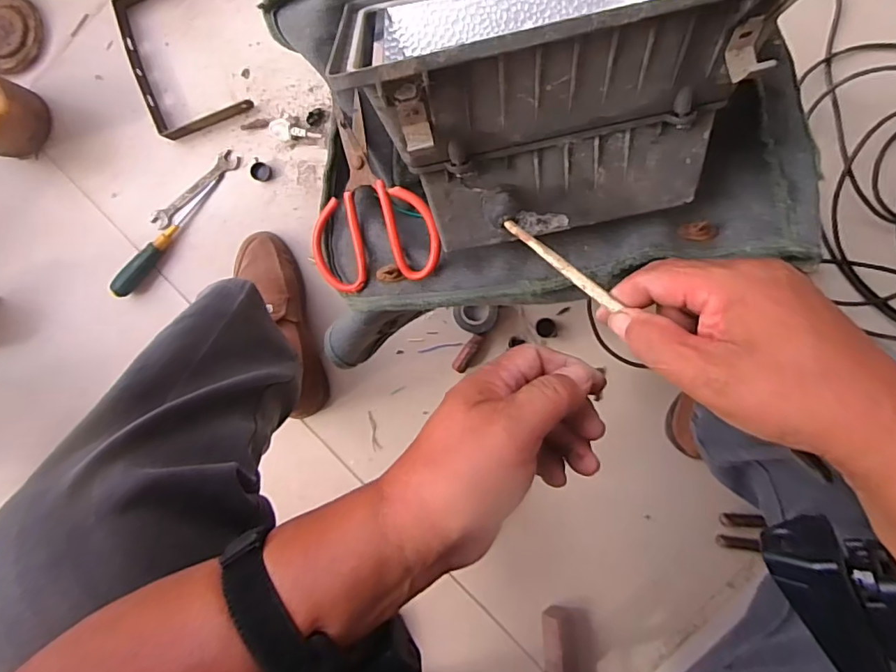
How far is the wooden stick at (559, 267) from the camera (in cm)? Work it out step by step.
Edge pixels: (504, 221), (619, 311)
Physical span across the line of sight ≈ 8.8 cm
Span in pixels = √((619 − 504)² + (311 − 221)²) = 146 px
Focal length ≈ 520 px
Depth = focal length × physical span / span in pixels = 520 × 8.8 / 146 = 31.3 cm
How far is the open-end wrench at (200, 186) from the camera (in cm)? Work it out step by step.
Edge pixels: (156, 226), (235, 154)
Physical span across the line of sight ≈ 15.8 cm
Span in pixels = √((235 − 156)² + (226 − 154)²) = 107 px
Depth = focal length × physical span / span in pixels = 520 × 15.8 / 107 = 76.8 cm
